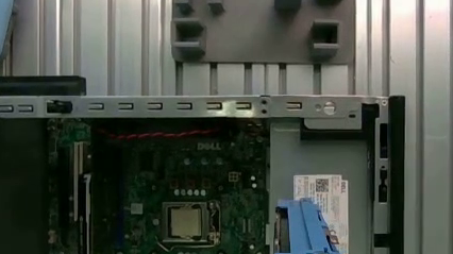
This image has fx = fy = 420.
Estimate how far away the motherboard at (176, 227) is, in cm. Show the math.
Physical size: about 24.3 cm
Opposite edges: (49, 227), (266, 227)
Size in pixels = 266 - 49 = 217 px
Depth = focal length * physical size / size in pixels = 420 * 24.3 / 217 = 47.0 cm
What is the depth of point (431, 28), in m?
0.486
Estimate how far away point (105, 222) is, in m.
0.425
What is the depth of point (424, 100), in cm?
48.7
